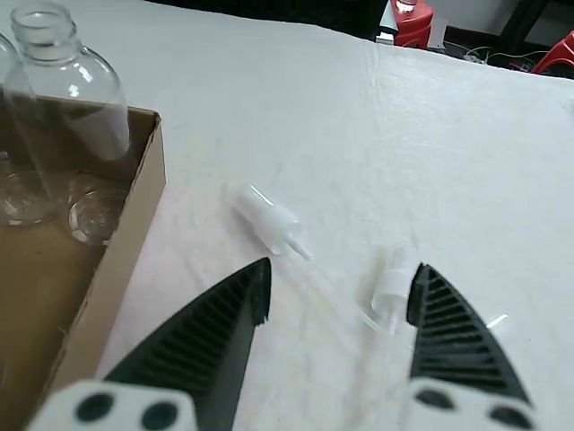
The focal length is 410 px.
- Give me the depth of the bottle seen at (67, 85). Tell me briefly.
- The bottle seen at (67, 85) sits 14.6 cm from the camera.
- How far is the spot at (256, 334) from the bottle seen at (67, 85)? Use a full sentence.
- The spot at (256, 334) and the bottle seen at (67, 85) sit about 13.2 cm from each other.
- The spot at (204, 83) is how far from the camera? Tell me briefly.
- The spot at (204, 83) is at a depth of 30.7 cm.
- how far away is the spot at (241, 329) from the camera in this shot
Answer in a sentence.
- The distance from the camera to the spot at (241, 329) comes out to 11.1 cm.
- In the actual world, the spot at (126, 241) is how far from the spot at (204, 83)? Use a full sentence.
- A straight line from the spot at (126, 241) to the spot at (204, 83) would be 16.7 cm long.
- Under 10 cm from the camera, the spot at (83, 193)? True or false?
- false
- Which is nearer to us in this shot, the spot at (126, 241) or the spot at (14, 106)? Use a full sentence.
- Of the spot at (14, 106) and the spot at (126, 241), the one nearer the lens is the spot at (14, 106).
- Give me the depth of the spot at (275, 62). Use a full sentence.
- The camera sees the spot at (275, 62) at a depth of 33.9 cm.
